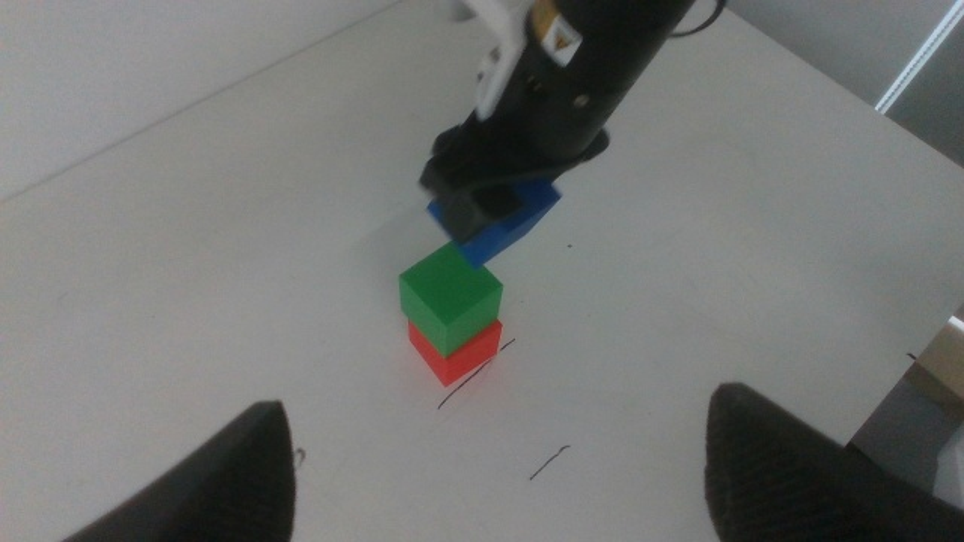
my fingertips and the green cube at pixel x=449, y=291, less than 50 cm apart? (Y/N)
Y
